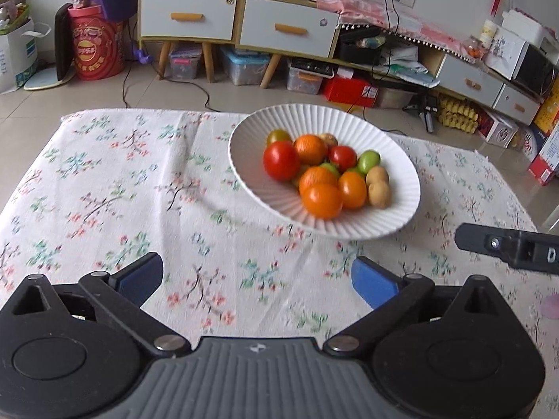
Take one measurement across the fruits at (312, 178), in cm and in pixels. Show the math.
True size ≈ 3.6 cm
Edges: (298, 182), (335, 173)
Size in the image = sqrt((335 - 298)^2 + (182 - 173)^2) = 38 px
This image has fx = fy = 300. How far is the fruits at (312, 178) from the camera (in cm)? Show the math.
Distance from the camera = focal length * true size / size in the image = 300 * 3.6 / 38 = 28.4 cm
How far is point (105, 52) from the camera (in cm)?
103.2
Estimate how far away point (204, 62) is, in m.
1.153
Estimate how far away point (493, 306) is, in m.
0.063
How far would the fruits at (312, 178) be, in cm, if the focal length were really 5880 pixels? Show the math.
Distance from the camera = focal length * true size / size in the image = 5880 * 3.6 / 38 = 557.1 cm
